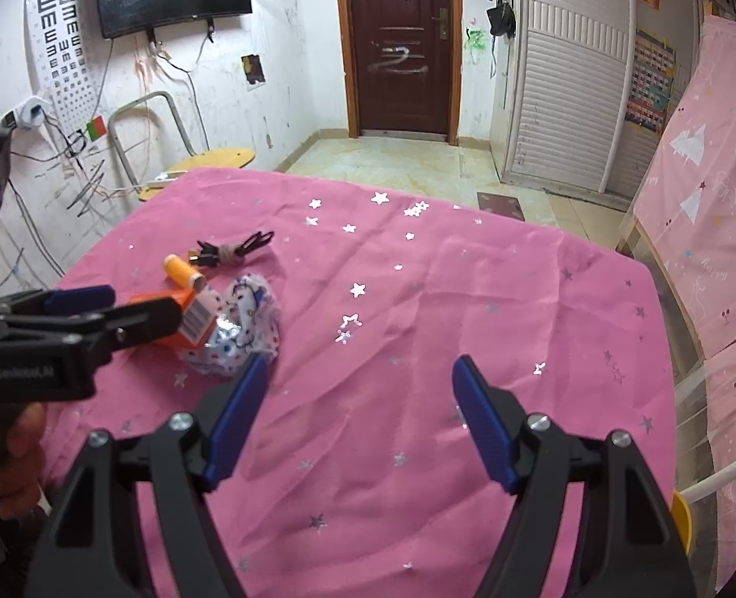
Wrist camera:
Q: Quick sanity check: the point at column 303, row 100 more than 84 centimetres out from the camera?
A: yes
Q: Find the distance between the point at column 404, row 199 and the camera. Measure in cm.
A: about 28.0 centimetres
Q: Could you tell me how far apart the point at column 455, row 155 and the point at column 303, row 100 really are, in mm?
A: about 1253 millimetres
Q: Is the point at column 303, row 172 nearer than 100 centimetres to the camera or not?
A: no
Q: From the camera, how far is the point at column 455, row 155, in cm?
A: about 210.8 centimetres
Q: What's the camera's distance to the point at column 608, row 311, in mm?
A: about 183 millimetres
